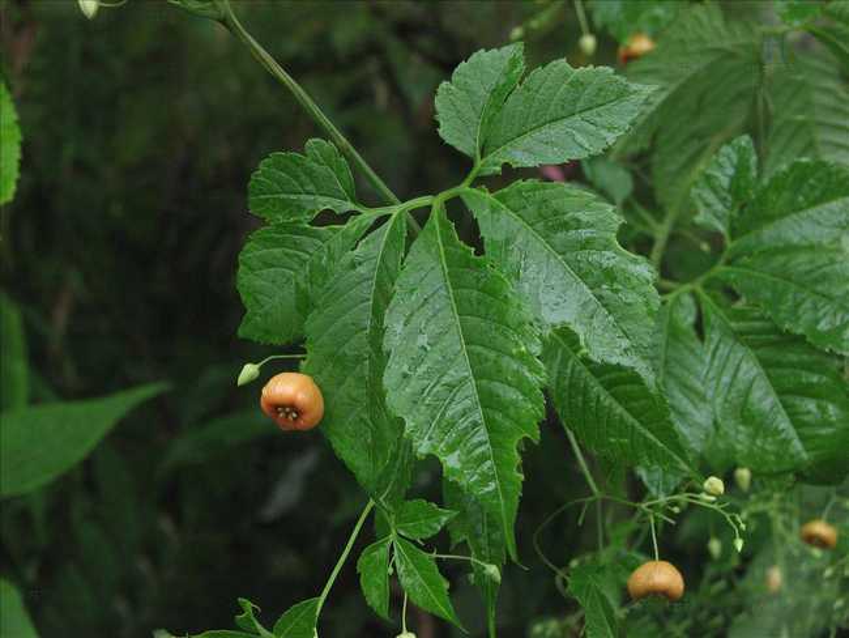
[INFO] the serrated leaf seen at x=463, y=369 width (real) (centimeters): 3.9
[INFO] the ripe orange fruit seen at x=293, y=402_width (centimeters): 1.7
[INFO] the serrated leaf seen at x=463, y=369 actual length (centimeters): 8.7
